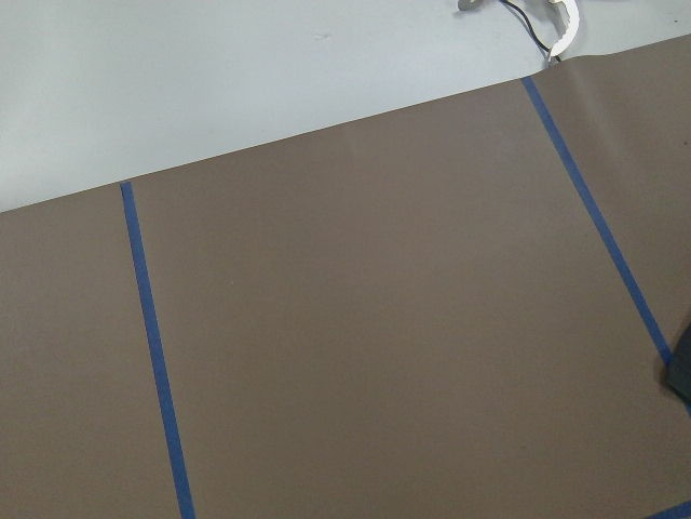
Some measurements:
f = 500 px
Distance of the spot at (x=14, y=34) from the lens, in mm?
637 mm

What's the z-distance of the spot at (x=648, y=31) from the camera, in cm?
66.1 cm

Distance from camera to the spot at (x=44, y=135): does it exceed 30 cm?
yes

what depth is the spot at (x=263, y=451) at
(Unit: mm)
389 mm

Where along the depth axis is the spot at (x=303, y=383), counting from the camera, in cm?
40.6 cm

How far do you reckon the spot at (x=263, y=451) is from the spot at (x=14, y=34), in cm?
61.8 cm

